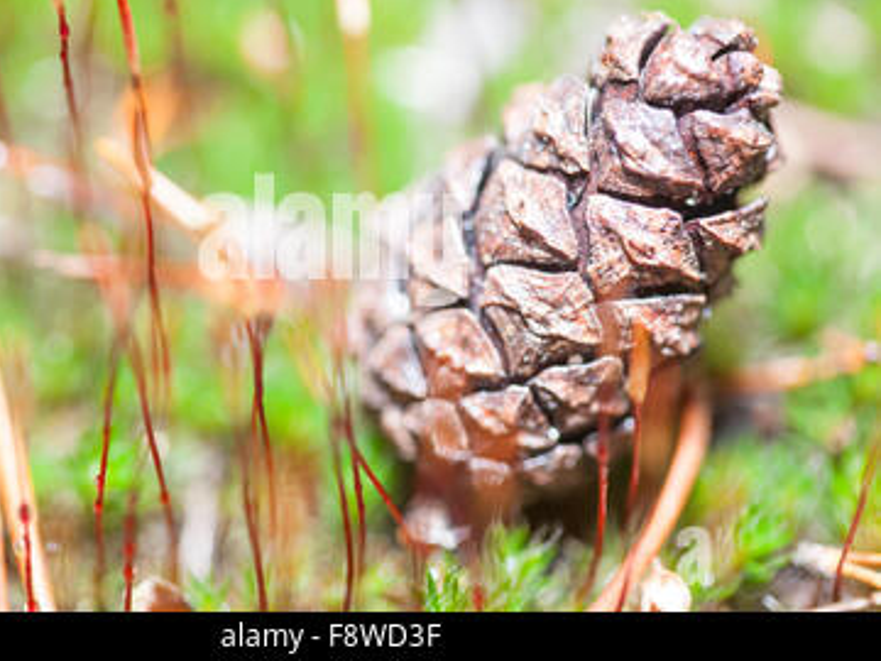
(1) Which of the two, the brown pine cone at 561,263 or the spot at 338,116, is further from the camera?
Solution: The spot at 338,116
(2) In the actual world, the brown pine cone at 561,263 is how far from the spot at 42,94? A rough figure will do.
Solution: 61 millimetres
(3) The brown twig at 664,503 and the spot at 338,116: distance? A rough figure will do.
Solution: 50 millimetres
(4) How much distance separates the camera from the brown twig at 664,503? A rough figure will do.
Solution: 112 millimetres
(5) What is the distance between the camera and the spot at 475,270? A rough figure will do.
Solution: 108 millimetres
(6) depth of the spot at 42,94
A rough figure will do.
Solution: 147 millimetres
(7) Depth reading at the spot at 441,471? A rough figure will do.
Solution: 112 millimetres
